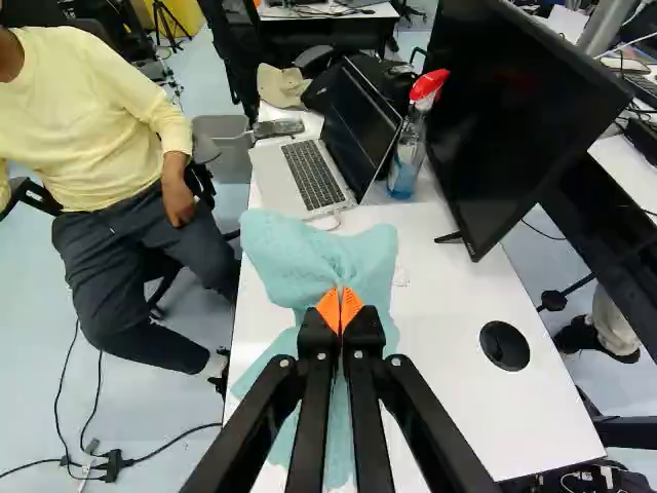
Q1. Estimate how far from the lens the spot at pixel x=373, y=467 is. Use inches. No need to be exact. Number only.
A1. 3

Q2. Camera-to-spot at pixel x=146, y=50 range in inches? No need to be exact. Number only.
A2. 89

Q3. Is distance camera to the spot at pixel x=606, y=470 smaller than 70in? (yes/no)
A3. Yes.

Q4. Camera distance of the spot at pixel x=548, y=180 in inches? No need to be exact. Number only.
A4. 13

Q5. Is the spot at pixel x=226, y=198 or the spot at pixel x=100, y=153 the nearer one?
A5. spot at pixel x=100, y=153

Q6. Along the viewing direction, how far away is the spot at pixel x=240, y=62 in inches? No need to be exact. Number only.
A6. 47

